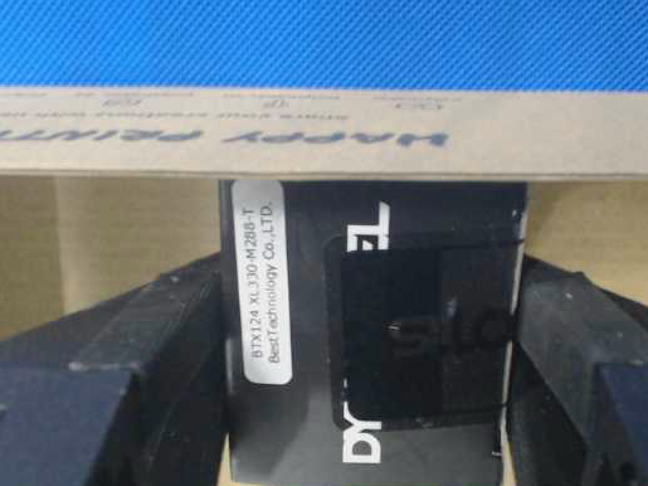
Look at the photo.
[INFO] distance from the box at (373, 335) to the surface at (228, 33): 0.077 m.
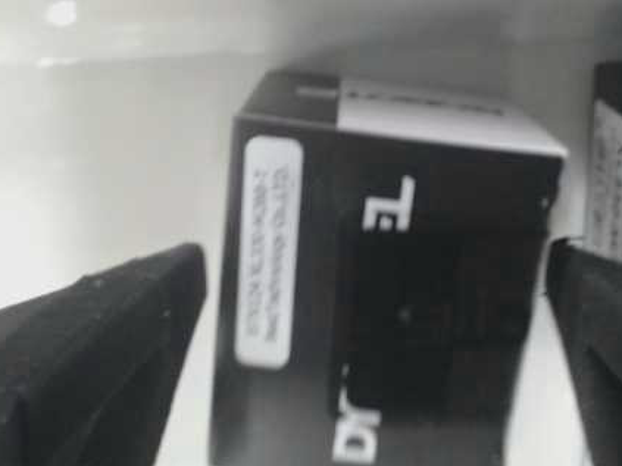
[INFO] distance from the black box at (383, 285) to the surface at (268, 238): 0.018 m.
